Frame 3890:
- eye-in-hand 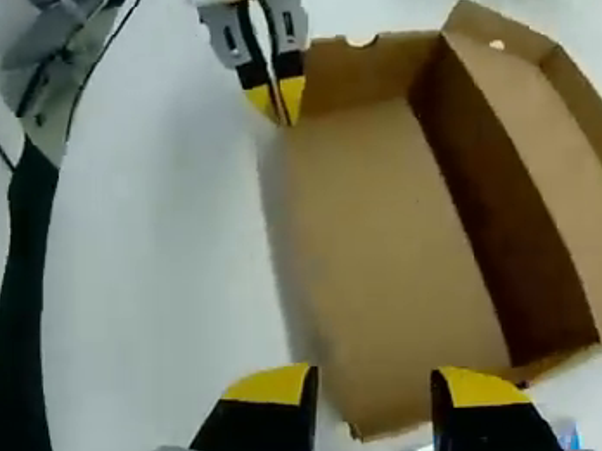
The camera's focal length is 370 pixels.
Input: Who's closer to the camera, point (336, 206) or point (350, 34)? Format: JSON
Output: {"answer": "point (336, 206)"}
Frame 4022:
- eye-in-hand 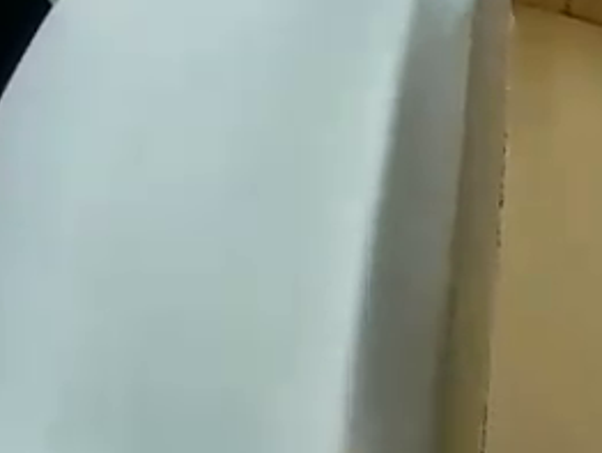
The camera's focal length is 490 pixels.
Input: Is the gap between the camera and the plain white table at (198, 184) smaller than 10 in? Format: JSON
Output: {"answer": true}
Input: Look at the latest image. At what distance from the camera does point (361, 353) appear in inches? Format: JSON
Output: {"answer_in": 6.7}
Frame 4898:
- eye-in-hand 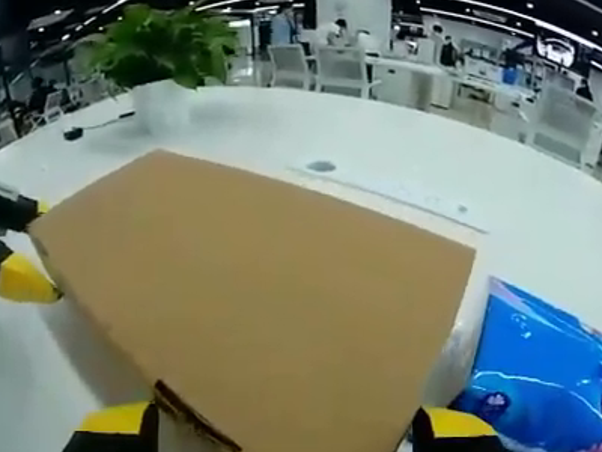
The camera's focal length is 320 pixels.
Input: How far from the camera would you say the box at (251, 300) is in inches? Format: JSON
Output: {"answer_in": 5.0}
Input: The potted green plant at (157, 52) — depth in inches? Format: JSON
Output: {"answer_in": 21.7}
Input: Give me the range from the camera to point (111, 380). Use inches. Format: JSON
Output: {"answer_in": 7.1}
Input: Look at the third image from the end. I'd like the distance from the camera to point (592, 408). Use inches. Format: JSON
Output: {"answer_in": 8.1}
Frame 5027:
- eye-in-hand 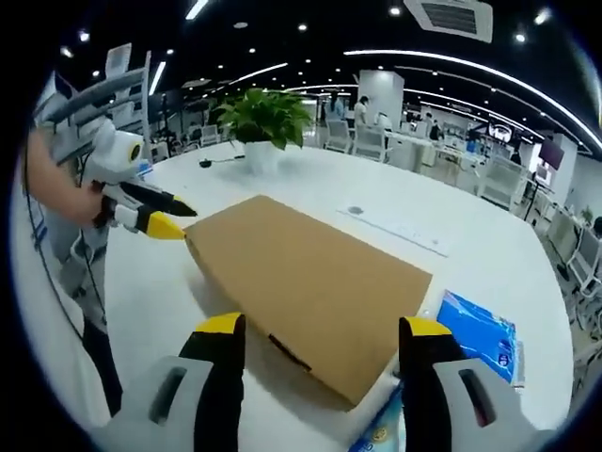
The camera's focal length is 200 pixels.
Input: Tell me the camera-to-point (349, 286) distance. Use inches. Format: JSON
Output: {"answer_in": 6.8}
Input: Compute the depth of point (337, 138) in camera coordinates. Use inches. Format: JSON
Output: {"answer_in": 116.4}
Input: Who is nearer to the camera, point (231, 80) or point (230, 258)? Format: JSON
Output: {"answer": "point (230, 258)"}
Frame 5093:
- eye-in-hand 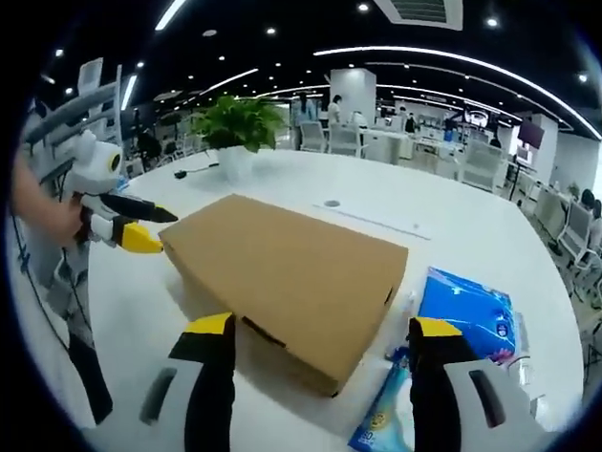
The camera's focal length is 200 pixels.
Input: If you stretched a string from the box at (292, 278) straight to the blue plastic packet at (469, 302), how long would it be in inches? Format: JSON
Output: {"answer_in": 7.3}
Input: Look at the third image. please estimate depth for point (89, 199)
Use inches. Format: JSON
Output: {"answer_in": 8.2}
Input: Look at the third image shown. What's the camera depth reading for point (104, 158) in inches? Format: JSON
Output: {"answer_in": 22.6}
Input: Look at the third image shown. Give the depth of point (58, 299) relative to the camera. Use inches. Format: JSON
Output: {"answer_in": 6.5}
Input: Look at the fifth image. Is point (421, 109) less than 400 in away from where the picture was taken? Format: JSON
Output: {"answer": true}
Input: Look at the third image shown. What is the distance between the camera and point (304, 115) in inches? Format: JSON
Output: {"answer_in": 30.0}
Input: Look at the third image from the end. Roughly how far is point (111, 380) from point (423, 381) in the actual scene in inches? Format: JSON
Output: {"answer_in": 8.2}
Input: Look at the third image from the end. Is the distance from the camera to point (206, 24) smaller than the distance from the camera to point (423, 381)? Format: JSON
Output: {"answer": false}
